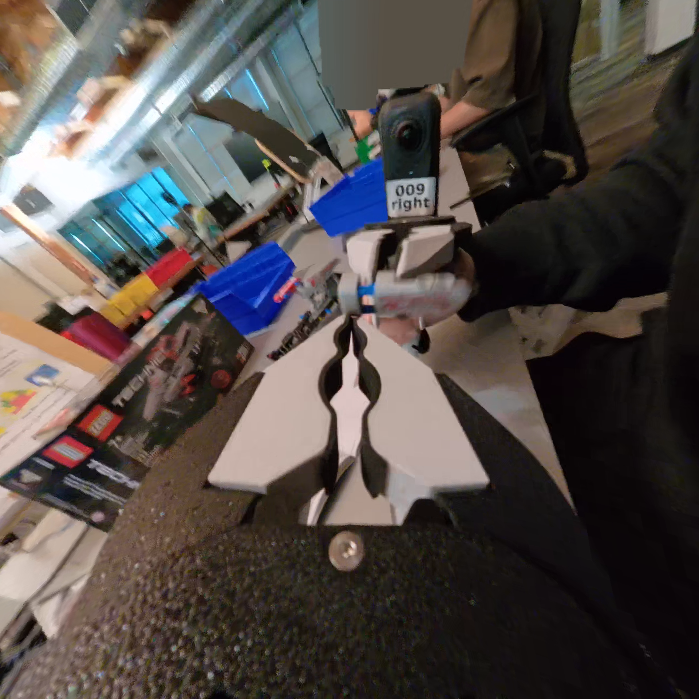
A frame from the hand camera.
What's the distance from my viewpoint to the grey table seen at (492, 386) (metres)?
0.250 metres
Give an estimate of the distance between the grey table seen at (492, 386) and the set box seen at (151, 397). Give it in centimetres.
40.4 centimetres
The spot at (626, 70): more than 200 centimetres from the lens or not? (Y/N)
Y
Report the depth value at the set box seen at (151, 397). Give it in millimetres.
383 millimetres
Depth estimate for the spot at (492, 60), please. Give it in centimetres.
80.0 centimetres
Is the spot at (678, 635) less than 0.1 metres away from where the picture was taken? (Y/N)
N
